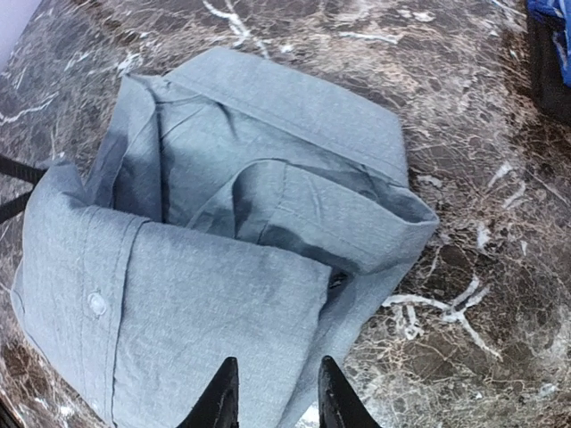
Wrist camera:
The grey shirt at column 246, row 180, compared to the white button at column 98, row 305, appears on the right side in the image.
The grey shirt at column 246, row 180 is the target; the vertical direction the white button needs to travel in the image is up.
